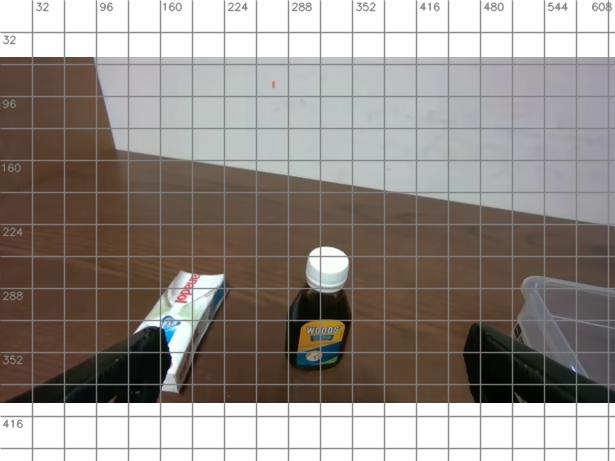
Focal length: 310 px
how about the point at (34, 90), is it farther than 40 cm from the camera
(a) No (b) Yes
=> (b) Yes
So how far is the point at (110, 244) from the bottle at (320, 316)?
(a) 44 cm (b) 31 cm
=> (b) 31 cm
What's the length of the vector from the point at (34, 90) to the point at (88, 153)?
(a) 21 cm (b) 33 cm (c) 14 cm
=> (c) 14 cm
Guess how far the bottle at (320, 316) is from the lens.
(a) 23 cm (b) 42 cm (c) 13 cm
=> (a) 23 cm
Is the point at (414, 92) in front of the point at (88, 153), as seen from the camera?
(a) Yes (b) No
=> (a) Yes
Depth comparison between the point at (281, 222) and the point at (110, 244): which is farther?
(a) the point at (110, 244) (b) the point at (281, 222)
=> (b) the point at (281, 222)
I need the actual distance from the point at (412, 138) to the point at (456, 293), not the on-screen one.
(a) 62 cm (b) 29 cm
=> (b) 29 cm
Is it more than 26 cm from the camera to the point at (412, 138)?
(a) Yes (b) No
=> (a) Yes
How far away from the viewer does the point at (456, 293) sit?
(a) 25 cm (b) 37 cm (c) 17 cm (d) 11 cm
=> (b) 37 cm
